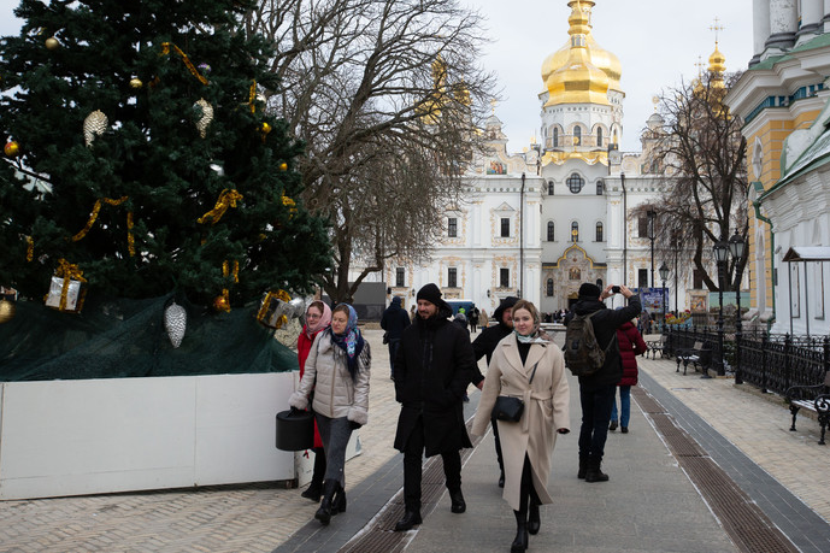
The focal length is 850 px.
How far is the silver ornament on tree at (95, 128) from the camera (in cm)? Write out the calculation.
Opposite edges: (92, 111), (92, 145)
Actual span: about 30.6 cm
Span in the image = 145 - 111 = 34 px
Distance from the camera = focal length * actual span / span in the image = 850 * 30.6 / 34 = 765.0 cm
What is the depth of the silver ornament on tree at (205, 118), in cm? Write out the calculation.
Opposite edges: (203, 98), (204, 138)
Actual span: about 37.1 cm
Span in the image = sqrt((204 - 203)^2 + (138 - 98)^2) = 40 px
Distance from the camera = focal length * actual span / span in the image = 850 * 37.1 / 40 = 788.4 cm
